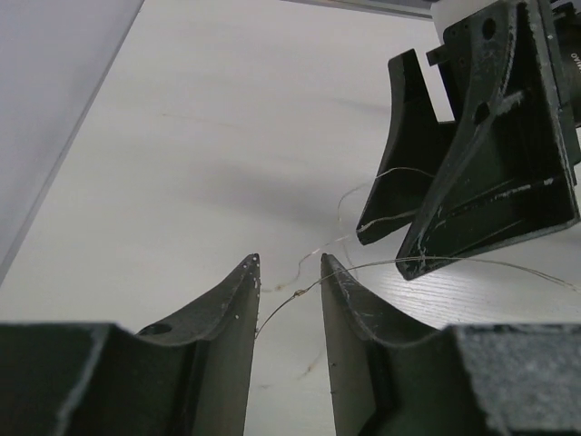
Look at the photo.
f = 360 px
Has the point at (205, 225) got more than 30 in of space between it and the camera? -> No
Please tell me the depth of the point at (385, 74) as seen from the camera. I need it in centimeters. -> 44.5 cm
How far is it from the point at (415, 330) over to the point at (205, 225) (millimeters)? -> 323 mm
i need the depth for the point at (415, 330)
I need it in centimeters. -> 7.3 cm
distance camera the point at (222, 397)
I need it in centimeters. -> 7.7 cm
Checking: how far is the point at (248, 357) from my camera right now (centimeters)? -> 11.6 cm
